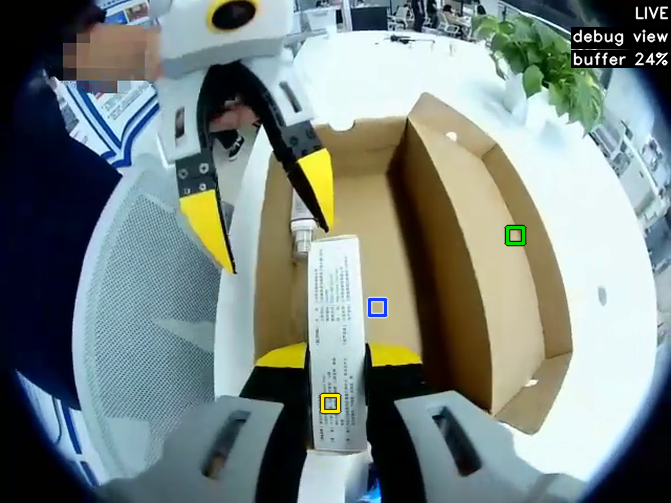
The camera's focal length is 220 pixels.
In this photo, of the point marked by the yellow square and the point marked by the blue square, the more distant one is the point marked by the blue square.
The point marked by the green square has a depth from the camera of 0.201 m.
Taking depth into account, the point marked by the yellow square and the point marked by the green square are 0.261 m apart.
